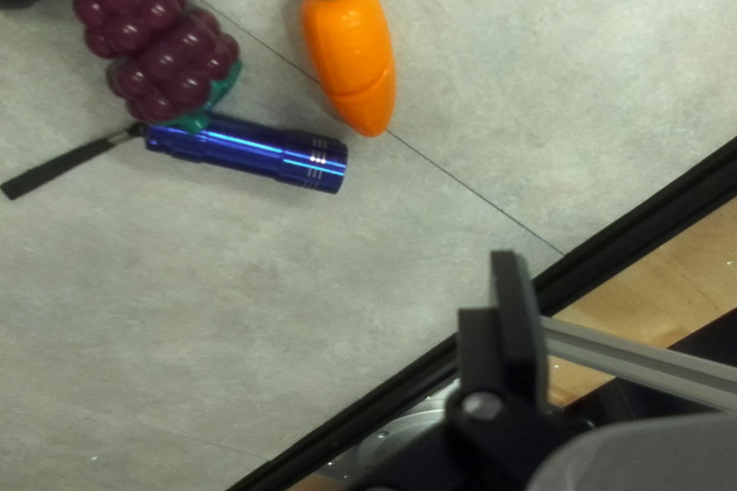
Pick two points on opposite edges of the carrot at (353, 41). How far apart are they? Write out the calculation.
Actual size ≈ 3.4 cm
Endpoints: (307, 53), (390, 33)
Size in the image = √((390 − 307)² + (53 − 33)²) = 85 px
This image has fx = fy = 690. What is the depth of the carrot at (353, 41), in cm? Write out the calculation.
Depth = focal length × actual size ÷ size in the image = 690 × 3.4 ÷ 85 = 27.6 cm
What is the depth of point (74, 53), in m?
0.288
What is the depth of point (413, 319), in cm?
45.0
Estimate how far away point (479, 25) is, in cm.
30.4
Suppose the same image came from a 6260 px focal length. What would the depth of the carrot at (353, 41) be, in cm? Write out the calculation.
Depth = focal length × actual size ÷ size in the image = 6260 × 3.4 ÷ 85 = 250.4 cm
